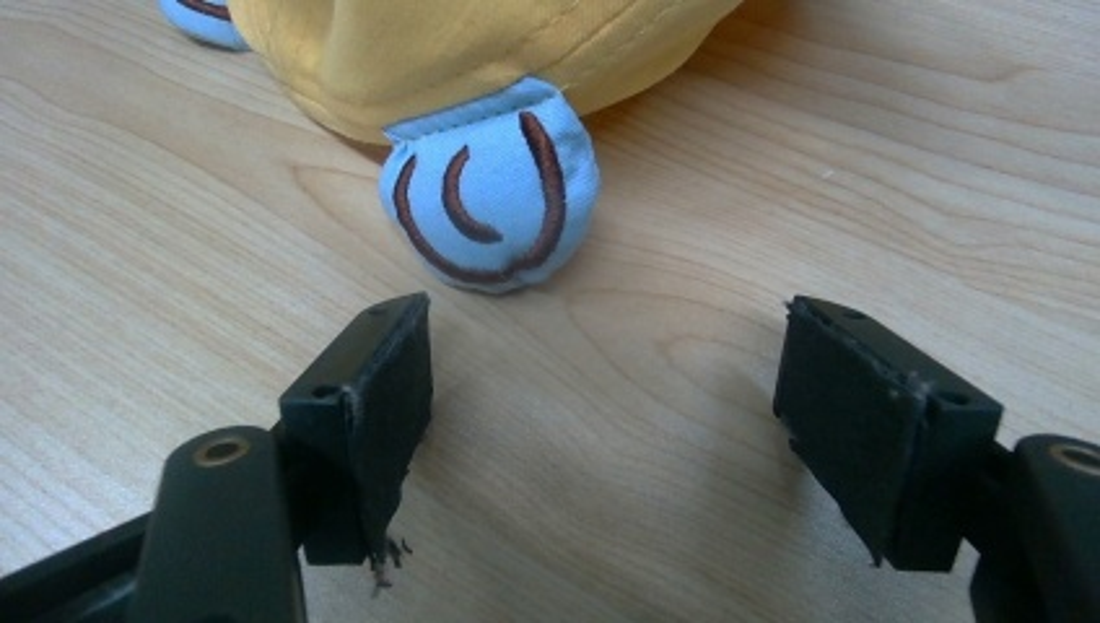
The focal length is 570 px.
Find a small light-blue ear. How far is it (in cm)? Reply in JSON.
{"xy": [496, 195], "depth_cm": 9.9}
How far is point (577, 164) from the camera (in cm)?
9.6
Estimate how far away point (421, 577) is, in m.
0.092
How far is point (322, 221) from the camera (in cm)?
13.0
